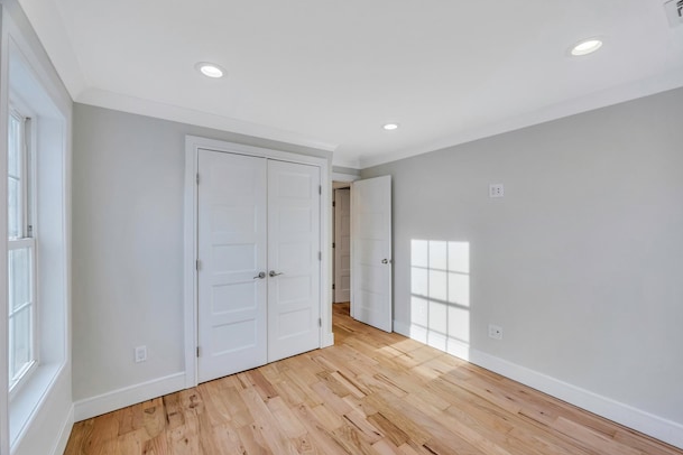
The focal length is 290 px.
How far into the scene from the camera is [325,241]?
3.25m

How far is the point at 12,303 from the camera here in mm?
1444

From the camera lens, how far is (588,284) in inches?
83.2

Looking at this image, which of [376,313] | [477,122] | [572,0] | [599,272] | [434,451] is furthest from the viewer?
[376,313]

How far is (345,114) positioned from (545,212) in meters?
1.83

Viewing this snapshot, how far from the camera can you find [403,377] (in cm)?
258

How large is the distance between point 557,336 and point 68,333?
349cm

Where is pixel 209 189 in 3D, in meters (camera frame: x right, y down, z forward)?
(-1.14, -0.32, 2.49)

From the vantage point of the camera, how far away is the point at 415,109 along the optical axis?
233 cm

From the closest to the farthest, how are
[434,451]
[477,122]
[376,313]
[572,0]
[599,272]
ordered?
[572,0] → [434,451] → [599,272] → [477,122] → [376,313]

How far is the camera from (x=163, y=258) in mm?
2295

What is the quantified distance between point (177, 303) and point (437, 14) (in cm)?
259

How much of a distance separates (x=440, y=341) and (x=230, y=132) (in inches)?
118

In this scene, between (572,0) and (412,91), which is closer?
(572,0)

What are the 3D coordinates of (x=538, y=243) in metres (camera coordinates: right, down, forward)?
(1.63, 0.13, 2.37)

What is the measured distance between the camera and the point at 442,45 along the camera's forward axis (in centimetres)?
151

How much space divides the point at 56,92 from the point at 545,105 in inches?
127

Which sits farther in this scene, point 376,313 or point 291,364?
point 376,313

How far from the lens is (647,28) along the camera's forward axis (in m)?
1.39

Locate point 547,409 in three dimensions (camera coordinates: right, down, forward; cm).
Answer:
(152, 134, 211)

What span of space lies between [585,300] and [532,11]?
198 centimetres

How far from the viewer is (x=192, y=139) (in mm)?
2411

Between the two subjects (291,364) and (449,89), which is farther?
(291,364)
